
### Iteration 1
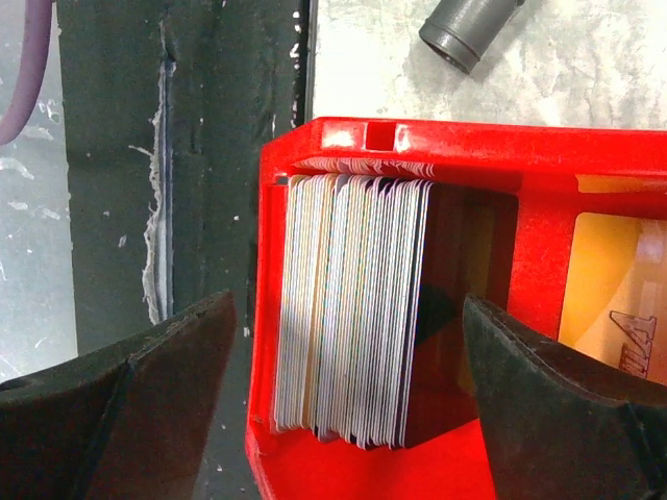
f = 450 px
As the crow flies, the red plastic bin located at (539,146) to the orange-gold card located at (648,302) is 75 mm.
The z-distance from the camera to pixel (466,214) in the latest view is 137 mm.

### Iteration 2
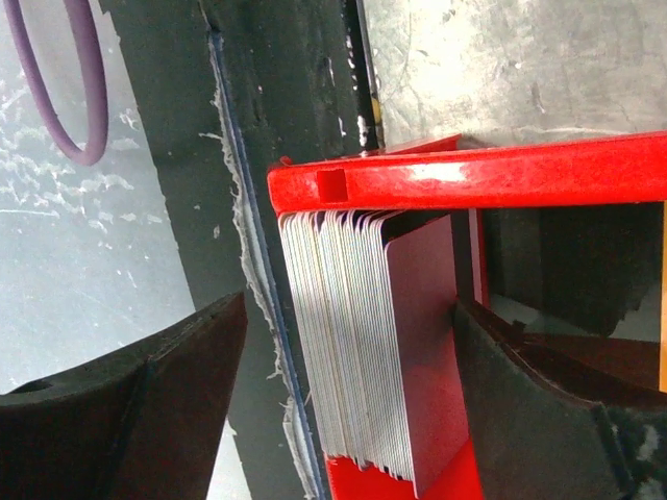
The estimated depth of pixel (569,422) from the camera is 62 mm.
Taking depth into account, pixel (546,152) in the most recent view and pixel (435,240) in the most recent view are 65 mm apart.

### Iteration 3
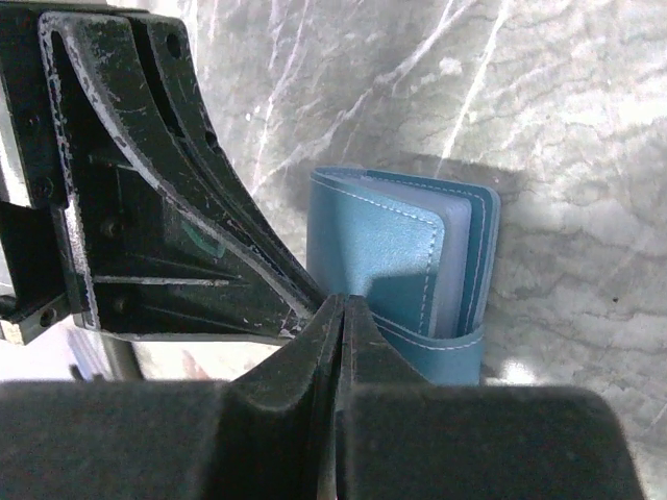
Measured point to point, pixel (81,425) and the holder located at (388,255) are 112 mm apart.
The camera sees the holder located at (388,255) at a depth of 139 mm.
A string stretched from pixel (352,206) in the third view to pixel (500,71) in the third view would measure 61 mm.
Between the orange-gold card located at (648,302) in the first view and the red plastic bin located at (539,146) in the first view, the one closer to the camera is the red plastic bin.
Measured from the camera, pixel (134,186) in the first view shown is 219 mm away.
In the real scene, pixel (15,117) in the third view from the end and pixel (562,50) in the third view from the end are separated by 254 mm, point to point.
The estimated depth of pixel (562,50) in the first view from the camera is 158 mm.
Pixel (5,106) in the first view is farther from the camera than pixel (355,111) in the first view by 50 mm.
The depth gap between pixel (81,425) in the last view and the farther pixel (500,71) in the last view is 96 mm.
